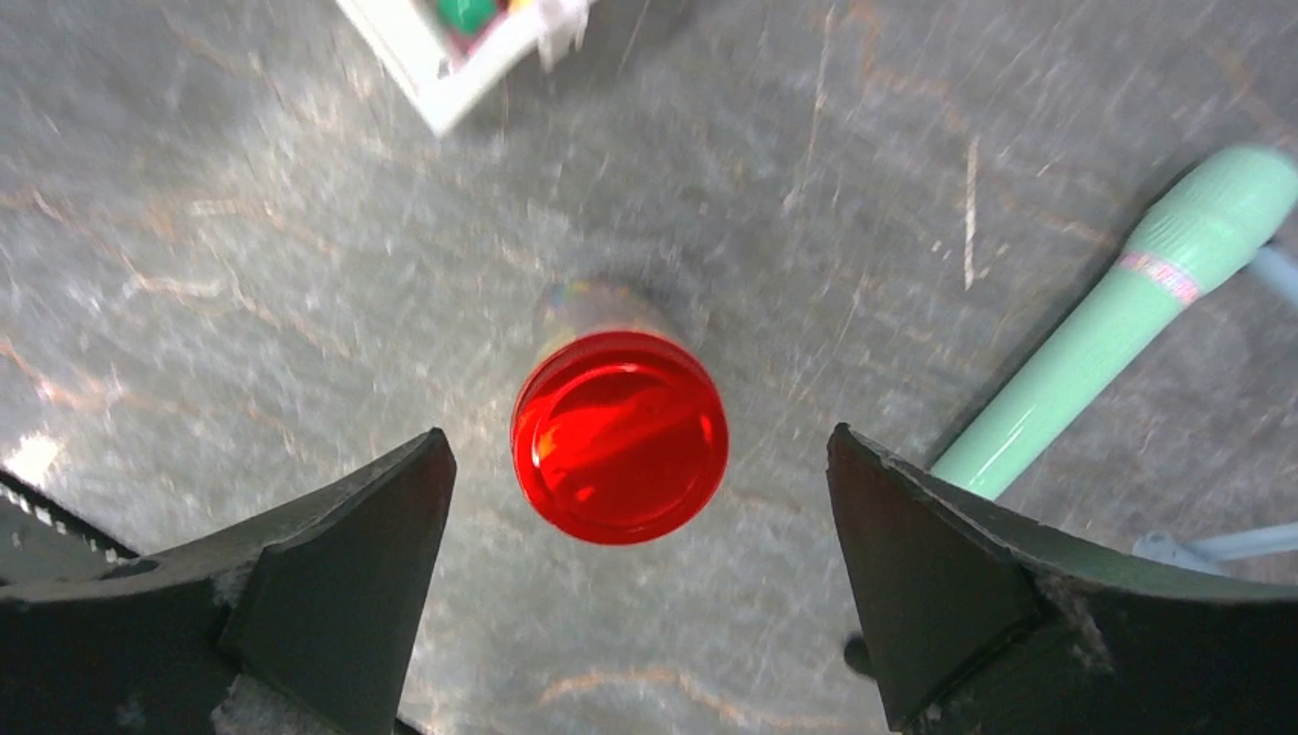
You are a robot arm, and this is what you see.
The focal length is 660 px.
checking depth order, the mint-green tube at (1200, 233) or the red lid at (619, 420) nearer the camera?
red lid

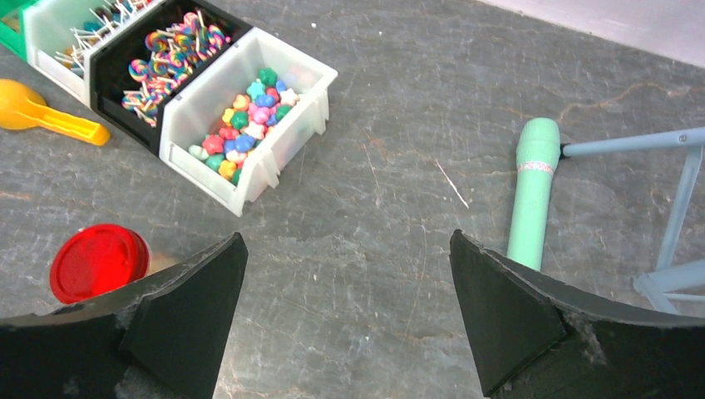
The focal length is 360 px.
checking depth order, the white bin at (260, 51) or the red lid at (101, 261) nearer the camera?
red lid

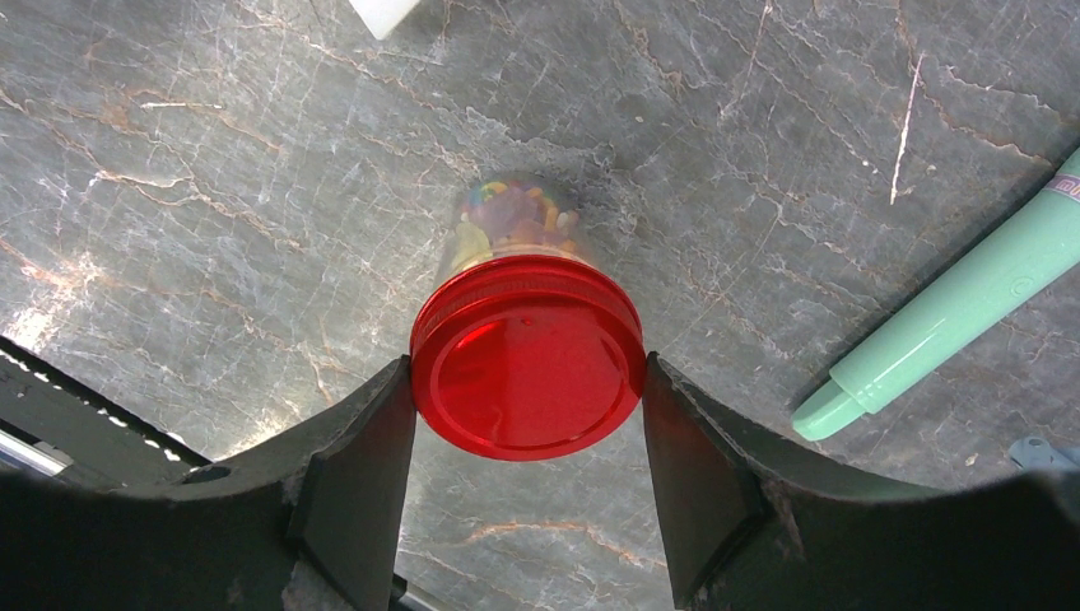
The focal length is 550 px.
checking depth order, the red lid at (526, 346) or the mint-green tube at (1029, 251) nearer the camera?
red lid

